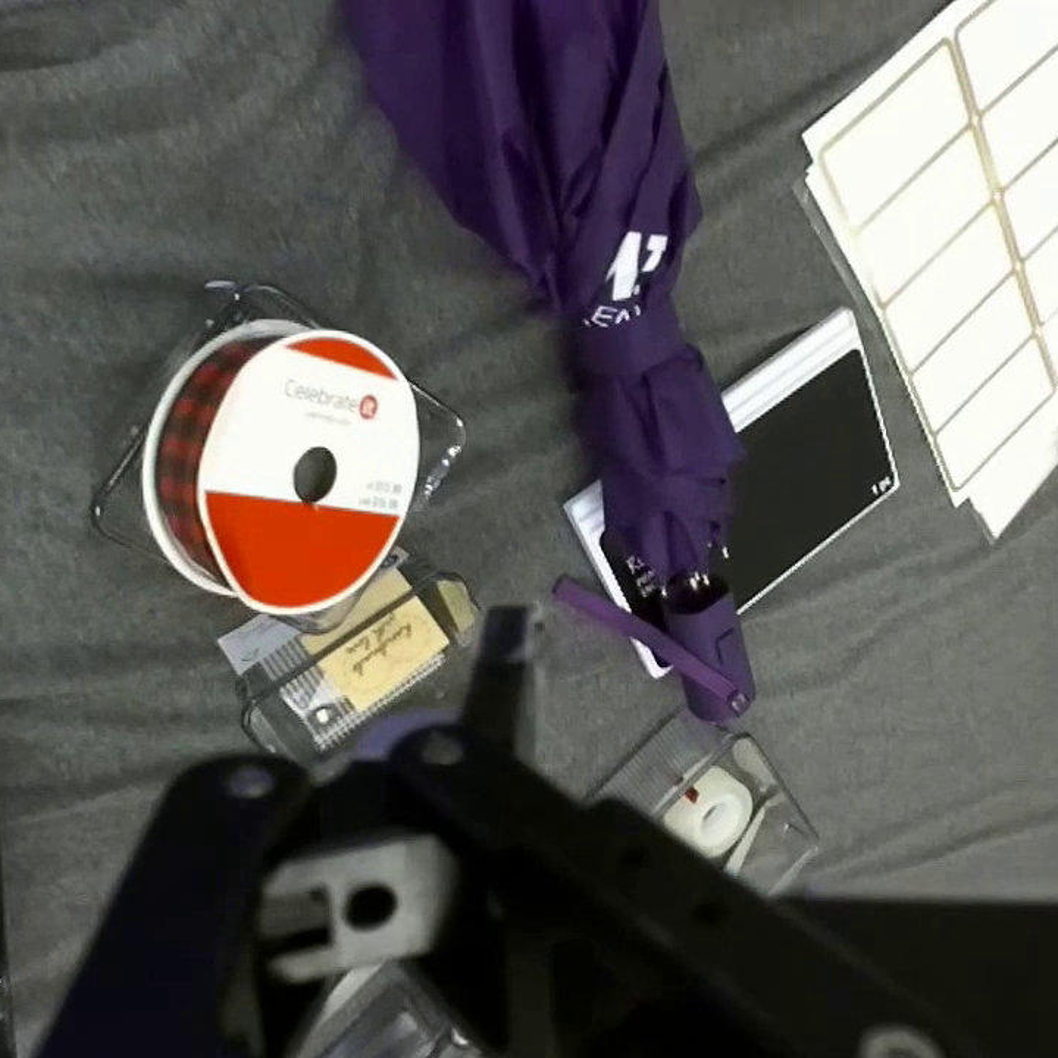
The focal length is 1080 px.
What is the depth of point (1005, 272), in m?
0.670
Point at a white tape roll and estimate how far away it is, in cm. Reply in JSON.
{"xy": [707, 817], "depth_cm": 64.0}
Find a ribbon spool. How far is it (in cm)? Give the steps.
Location: (282, 423)
Edges: (229, 594), (331, 330)
Size in pixels = √((331 − 229)² + (594 − 330)²) = 283 px
Real size ≈ 9.2 cm
Depth = focal length × real size ÷ size in pixels = 1080 × 9.2 ÷ 283 = 35.1 cm
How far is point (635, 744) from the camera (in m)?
0.630
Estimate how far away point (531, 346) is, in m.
0.503
